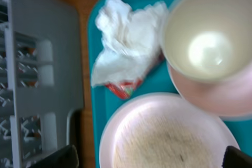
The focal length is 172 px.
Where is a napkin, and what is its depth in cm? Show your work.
Pixel: (127, 39)
Edges: (123, 98), (132, 9)
Span in pixels = sqrt((132 - 123)^2 + (98 - 9)^2) = 89 px
Real span: about 12.5 cm
Distance from the camera = focal length * real span / span in pixels = 172 * 12.5 / 89 = 24.2 cm
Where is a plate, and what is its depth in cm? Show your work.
Pixel: (167, 145)
Edges: (101, 139), (235, 139)
Span in pixels = 235 - 101 = 134 px
Real span: about 17.4 cm
Distance from the camera = focal length * real span / span in pixels = 172 * 17.4 / 134 = 22.3 cm
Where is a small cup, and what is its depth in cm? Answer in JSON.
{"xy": [212, 36], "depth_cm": 19.9}
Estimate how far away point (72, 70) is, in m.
0.26
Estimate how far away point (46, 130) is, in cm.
22.4
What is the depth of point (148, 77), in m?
0.24
